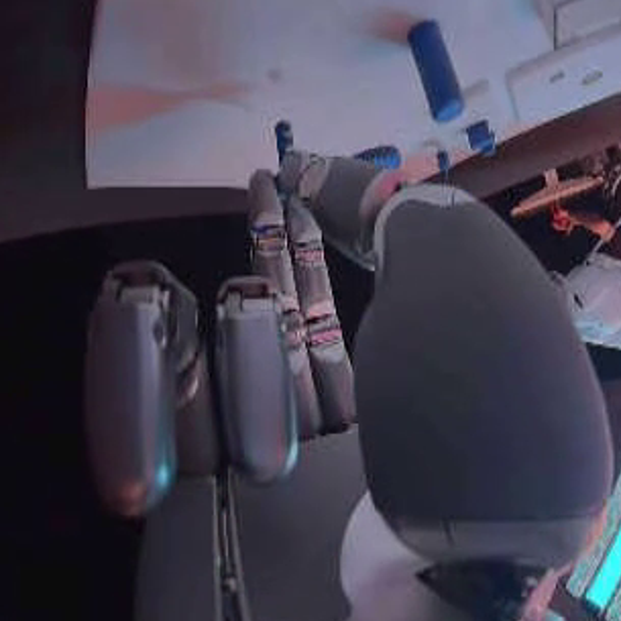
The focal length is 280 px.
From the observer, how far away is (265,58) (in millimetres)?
107

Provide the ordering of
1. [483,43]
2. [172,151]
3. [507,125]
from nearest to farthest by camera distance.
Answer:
1. [483,43]
2. [172,151]
3. [507,125]

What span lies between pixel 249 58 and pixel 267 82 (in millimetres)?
20

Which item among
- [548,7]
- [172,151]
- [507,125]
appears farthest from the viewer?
[507,125]

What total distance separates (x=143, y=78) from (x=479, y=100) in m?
0.228

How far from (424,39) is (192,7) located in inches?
3.84

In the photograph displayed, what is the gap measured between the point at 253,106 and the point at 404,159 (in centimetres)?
19.4

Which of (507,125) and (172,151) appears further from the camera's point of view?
(507,125)

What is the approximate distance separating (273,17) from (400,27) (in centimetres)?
6.2

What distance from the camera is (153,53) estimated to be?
0.087 meters

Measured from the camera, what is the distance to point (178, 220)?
0.300 metres

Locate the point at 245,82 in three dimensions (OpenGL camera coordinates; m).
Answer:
(-0.037, 0.091, -0.120)

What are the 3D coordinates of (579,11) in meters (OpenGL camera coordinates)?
(0.123, 0.114, -0.054)

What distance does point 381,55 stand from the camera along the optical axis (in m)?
0.117

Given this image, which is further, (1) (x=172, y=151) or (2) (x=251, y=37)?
(1) (x=172, y=151)

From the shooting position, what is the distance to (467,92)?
15.6 centimetres

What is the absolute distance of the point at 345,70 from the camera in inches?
4.91

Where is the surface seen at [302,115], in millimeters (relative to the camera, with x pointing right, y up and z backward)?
(-9, 100, -160)

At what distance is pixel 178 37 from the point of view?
84 mm

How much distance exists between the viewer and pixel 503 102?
0.542 feet

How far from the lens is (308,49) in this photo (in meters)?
0.107

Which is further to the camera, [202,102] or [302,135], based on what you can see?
[302,135]

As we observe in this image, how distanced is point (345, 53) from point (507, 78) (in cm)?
13.6
